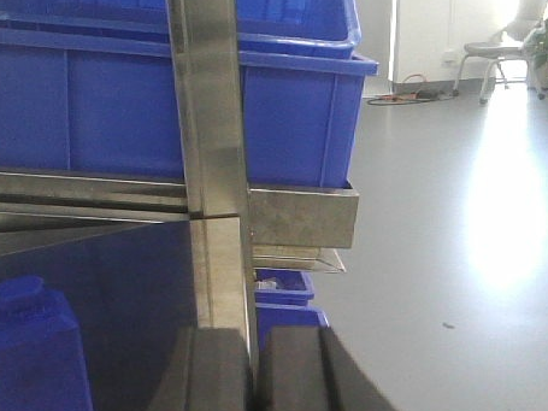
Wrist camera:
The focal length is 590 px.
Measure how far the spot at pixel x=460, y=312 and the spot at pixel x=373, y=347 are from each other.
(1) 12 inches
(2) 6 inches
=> 1
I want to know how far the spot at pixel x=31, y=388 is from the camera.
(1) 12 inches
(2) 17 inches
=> 1
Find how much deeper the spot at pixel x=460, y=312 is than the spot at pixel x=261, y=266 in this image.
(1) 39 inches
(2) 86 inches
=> 1
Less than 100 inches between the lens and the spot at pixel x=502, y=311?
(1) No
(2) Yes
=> 2
